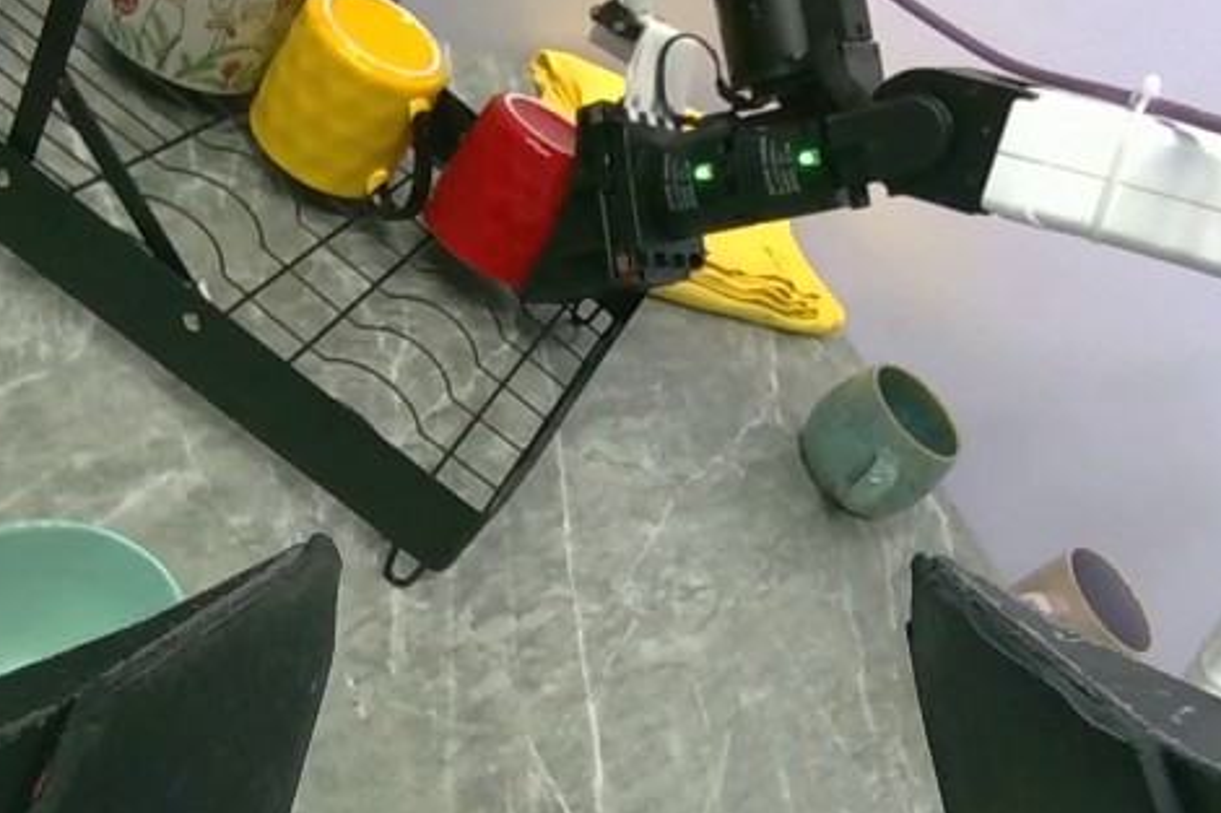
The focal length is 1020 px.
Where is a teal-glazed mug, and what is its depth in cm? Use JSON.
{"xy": [881, 442], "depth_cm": 71.7}
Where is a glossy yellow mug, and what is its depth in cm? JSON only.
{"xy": [357, 79], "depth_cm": 53.5}
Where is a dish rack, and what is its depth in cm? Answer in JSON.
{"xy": [385, 367], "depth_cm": 56.7}
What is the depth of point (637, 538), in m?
0.614
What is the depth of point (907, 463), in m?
0.717
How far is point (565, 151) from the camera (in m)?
0.561
